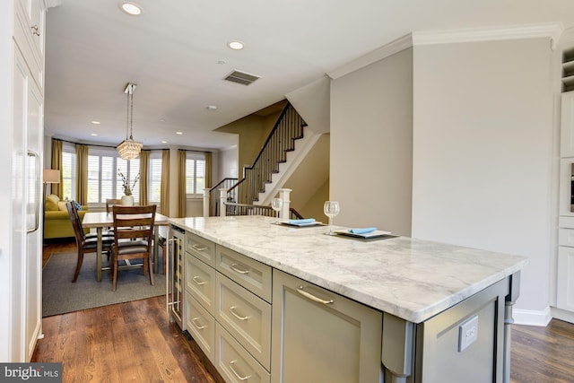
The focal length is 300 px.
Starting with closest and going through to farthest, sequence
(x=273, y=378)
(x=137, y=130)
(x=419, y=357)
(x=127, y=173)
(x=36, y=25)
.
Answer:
(x=419, y=357)
(x=273, y=378)
(x=36, y=25)
(x=137, y=130)
(x=127, y=173)

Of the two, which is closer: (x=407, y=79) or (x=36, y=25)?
(x=36, y=25)

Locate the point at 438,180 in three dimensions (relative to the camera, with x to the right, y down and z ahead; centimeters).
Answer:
(145, -10, 284)

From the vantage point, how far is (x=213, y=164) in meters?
10.8

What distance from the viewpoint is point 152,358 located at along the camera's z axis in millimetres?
2072

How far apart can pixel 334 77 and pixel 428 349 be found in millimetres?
3523

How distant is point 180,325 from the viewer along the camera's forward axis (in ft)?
7.72

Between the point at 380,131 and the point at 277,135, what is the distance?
305 centimetres

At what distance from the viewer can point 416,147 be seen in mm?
2898

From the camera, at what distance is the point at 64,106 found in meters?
5.17

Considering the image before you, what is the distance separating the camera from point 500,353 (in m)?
1.17

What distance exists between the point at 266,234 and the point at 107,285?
9.24 ft

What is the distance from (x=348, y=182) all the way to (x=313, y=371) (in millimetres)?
2728

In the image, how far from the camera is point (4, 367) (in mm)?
1366

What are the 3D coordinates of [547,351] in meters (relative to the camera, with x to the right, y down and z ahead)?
(1.98, 1.21, 2.25)

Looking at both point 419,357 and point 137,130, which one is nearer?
point 419,357

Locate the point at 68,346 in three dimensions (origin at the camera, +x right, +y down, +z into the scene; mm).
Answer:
(-1637, 1163, 2219)

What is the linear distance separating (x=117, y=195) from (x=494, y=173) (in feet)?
33.5

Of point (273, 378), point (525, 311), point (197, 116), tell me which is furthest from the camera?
point (197, 116)

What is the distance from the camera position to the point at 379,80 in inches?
128

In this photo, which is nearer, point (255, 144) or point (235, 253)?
point (235, 253)

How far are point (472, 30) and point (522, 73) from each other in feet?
1.94

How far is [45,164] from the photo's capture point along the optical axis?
7.71 meters
